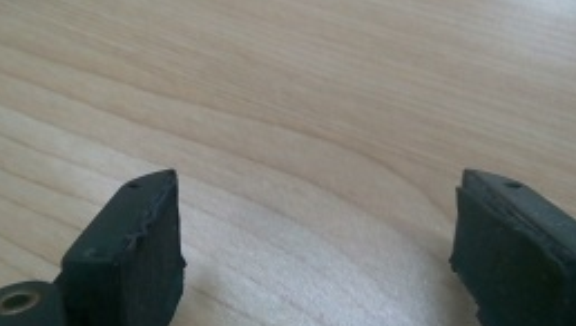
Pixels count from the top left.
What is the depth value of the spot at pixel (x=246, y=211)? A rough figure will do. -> 12 centimeters
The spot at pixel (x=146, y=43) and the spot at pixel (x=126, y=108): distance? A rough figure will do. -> 3 centimeters
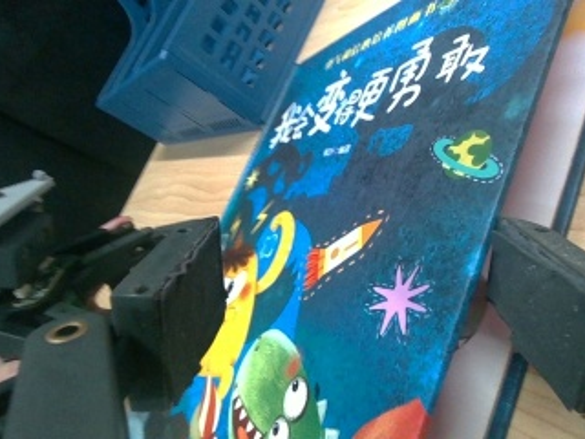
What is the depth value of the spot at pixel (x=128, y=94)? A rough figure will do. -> 38 centimeters
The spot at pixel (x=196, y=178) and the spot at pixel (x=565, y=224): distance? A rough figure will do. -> 32 centimeters
